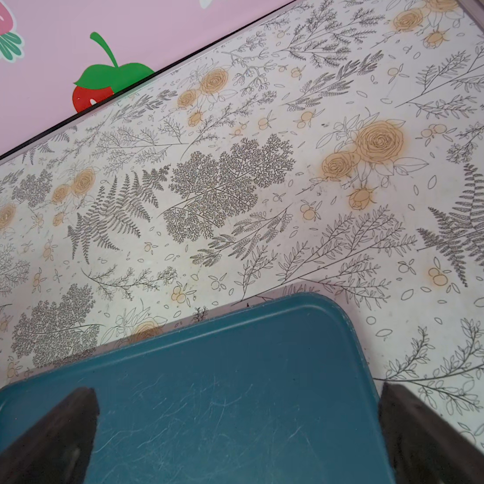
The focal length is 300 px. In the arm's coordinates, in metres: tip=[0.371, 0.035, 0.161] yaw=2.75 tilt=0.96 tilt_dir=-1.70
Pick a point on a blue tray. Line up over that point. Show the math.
Blue tray: at (238, 402)
Spot straight below the gripper: (306, 398)
Gap right in the image: about -0.054 m
Gap up in the image: about -0.004 m
Image right, in the arm's axes = (cos(yaw), sin(yaw)) = (cos(2.75), sin(2.75)) = (-0.924, 0.382)
Image up, in the arm's axes = (-sin(yaw), cos(yaw)) = (-0.382, -0.924)
Move = gap right * image right + gap up * image up = -0.054 * (-0.924, 0.382) + (-0.004) * (-0.382, -0.924) = (0.051, -0.017) m
Goal = tip + move = (0.371, 0.035) + (0.051, -0.017) = (0.422, 0.018) m
Distance to move = sqrt(0.051^2 + (-0.017)^2) = 0.054 m
Lined up already (within 0.02 m)? 0.054 >= 0.02, so no
